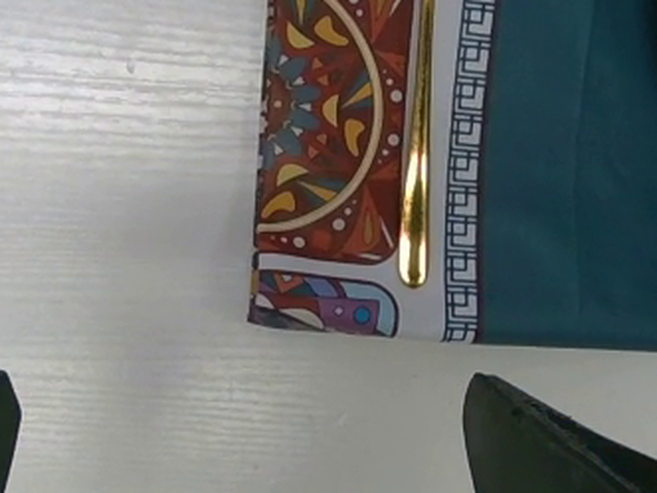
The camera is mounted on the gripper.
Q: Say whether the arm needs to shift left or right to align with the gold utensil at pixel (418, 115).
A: right
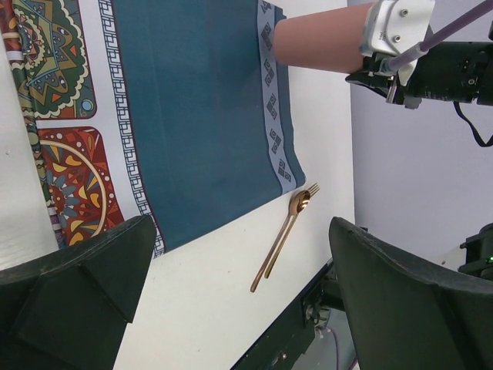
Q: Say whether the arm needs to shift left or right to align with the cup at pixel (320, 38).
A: right
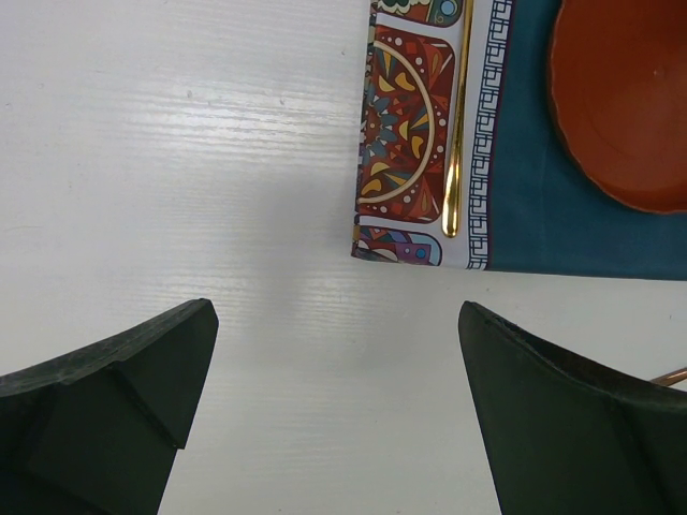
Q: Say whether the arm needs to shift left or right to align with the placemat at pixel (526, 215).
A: right
